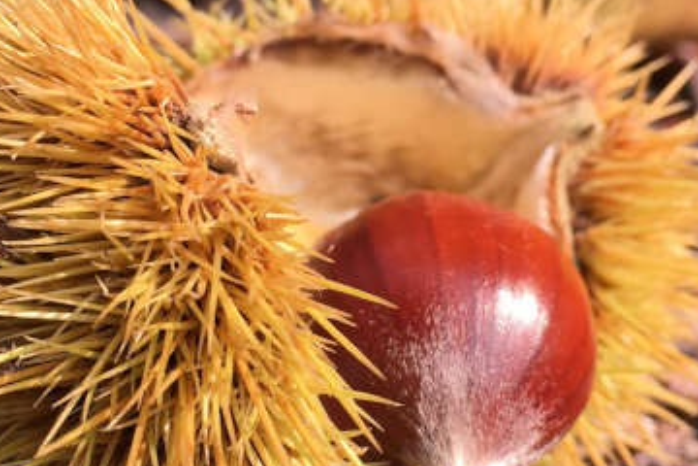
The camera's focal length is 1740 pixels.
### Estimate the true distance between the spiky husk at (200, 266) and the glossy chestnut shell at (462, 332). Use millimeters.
24 millimeters

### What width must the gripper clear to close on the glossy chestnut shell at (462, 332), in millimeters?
26 millimeters

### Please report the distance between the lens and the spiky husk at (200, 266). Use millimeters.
148 millimeters

